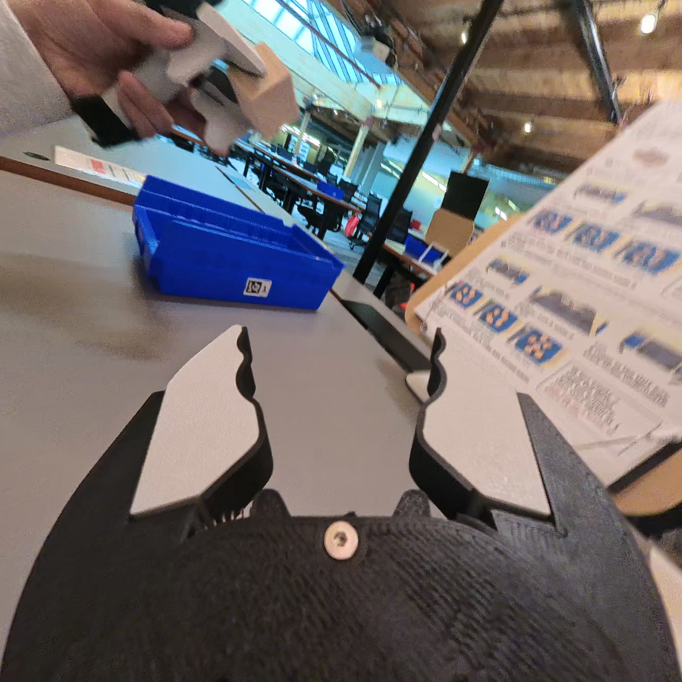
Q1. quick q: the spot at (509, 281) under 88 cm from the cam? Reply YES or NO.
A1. YES

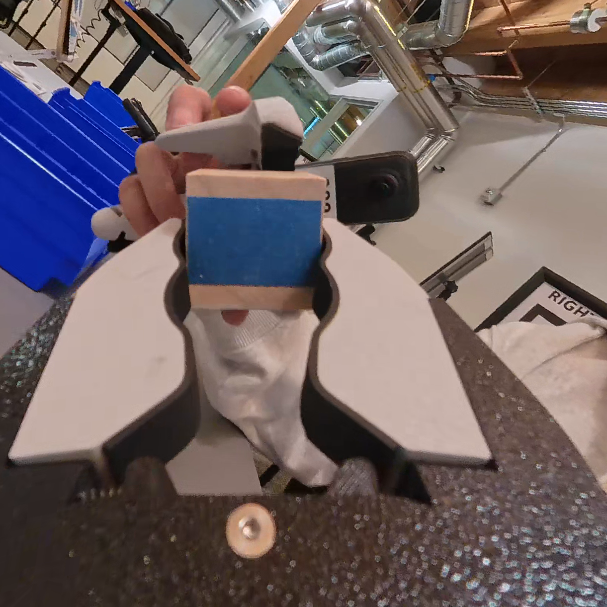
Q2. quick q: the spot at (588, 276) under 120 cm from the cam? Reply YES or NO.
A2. NO

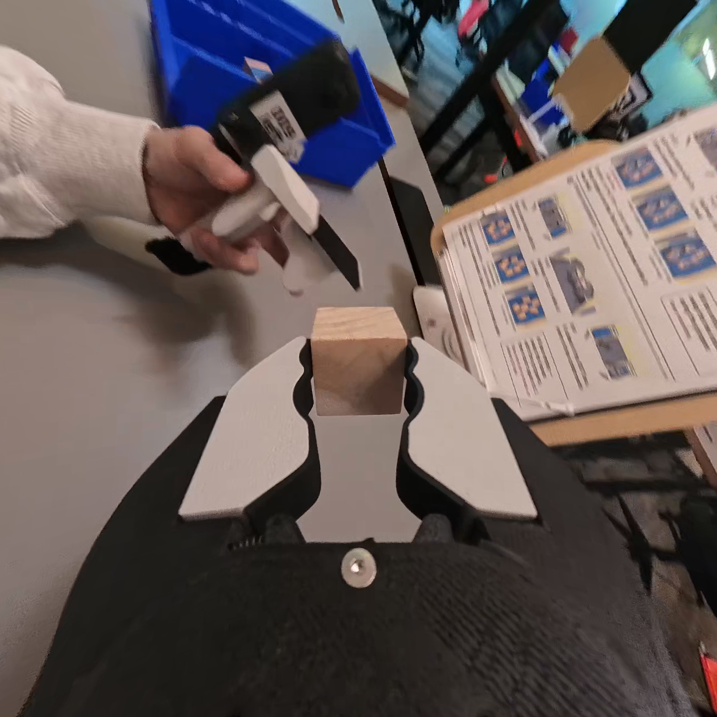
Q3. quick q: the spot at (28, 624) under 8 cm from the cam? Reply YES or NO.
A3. NO

